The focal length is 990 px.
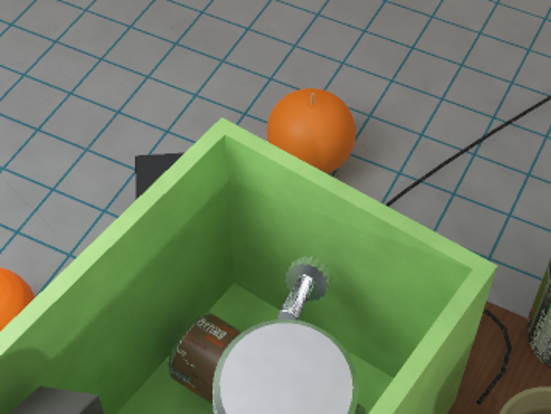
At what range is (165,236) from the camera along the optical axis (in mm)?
628

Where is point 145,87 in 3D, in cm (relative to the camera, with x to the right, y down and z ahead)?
(-11.6, -10.6, 89.7)

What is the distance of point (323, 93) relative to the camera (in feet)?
2.631

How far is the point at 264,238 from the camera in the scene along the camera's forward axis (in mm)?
687

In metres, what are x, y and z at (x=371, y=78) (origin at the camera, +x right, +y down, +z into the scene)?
(0.088, -0.117, 0.906)

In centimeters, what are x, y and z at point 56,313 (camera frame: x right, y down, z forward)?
(-12.3, 6.0, 56.0)

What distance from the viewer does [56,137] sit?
2.820 feet

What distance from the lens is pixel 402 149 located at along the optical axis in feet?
2.795

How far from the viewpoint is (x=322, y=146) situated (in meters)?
0.785

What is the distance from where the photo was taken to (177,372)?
67.4 centimetres

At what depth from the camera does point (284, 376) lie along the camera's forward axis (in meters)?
0.571

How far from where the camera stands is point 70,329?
0.582 metres
